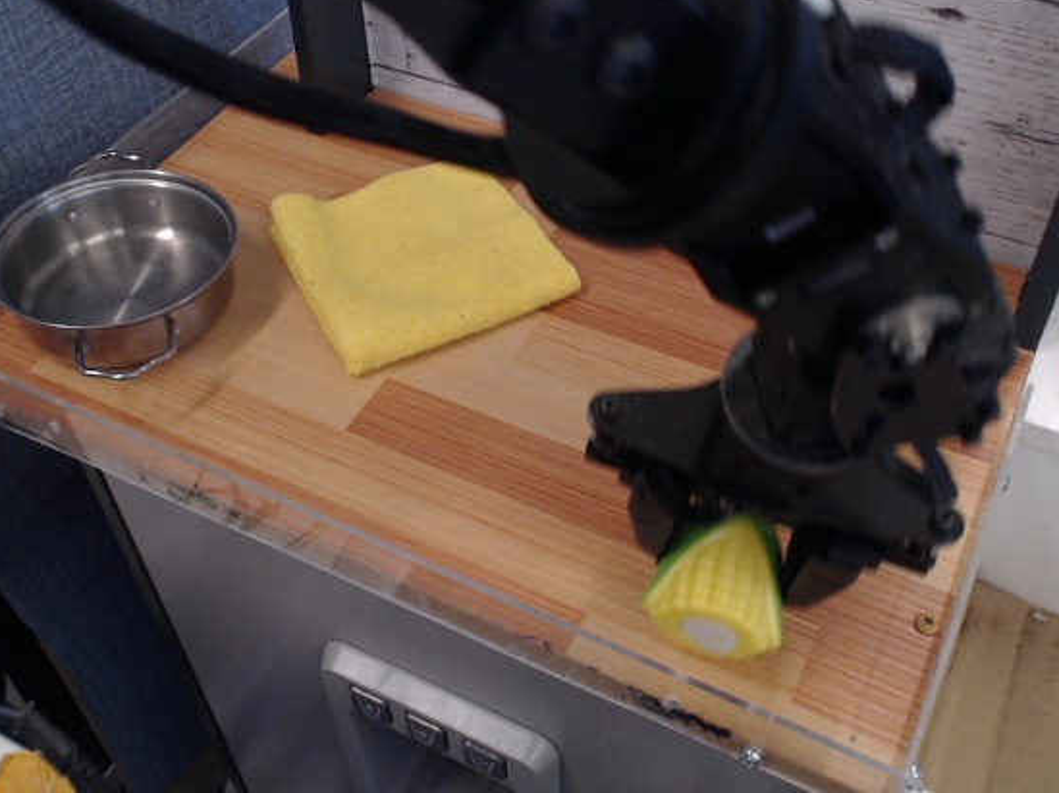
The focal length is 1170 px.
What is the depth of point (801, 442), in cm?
26.4
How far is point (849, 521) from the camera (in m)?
0.305
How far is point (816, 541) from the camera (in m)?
0.332
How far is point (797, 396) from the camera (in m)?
0.248
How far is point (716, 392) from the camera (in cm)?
32.3
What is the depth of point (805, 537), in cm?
36.0
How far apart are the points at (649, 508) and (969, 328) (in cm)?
14.1
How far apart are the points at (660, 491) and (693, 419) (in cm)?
2.3
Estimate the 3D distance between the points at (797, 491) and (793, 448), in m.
0.034
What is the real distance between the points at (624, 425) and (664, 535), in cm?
4.6
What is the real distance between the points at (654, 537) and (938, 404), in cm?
13.1
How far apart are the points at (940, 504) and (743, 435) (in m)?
0.074
